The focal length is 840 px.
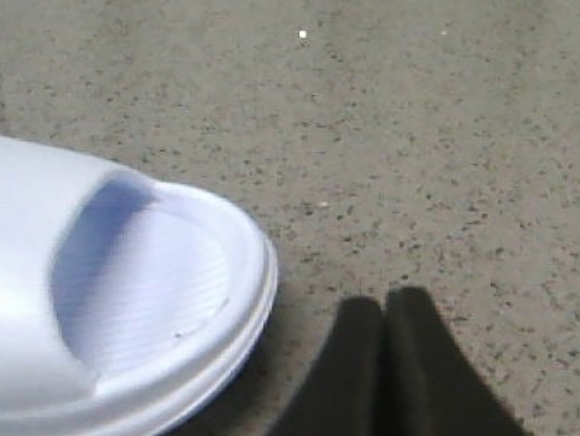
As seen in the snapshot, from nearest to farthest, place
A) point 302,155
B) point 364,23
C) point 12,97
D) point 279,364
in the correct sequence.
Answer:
1. point 279,364
2. point 302,155
3. point 12,97
4. point 364,23

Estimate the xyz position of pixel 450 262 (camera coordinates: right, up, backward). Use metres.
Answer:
(0.049, -0.014, -0.260)

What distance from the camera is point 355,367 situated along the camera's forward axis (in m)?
0.09

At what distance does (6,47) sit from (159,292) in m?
0.25

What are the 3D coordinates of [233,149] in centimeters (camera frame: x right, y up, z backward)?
(-2.2, 2.6, -32.6)

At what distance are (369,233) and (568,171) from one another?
0.278ft

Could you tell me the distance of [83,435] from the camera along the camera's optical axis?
0.19m

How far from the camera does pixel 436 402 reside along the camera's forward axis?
8.5cm

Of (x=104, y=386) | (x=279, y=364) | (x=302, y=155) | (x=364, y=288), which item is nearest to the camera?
(x=104, y=386)

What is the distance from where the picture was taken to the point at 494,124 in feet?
1.10

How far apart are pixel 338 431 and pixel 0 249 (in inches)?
5.43

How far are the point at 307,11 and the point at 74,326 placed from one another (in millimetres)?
292

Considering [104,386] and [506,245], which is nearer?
[104,386]

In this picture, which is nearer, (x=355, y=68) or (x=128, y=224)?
(x=128, y=224)

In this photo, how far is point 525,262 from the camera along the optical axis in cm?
25.8

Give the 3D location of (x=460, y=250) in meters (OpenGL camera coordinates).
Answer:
(0.054, -0.011, -0.265)

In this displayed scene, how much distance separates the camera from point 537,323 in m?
0.23

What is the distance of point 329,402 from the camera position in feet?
0.29

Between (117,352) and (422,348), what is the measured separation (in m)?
0.12

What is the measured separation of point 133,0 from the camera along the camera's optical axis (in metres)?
0.48

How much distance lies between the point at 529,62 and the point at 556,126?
0.220 feet

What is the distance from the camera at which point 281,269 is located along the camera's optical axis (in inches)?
10.29

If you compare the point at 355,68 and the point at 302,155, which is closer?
the point at 302,155
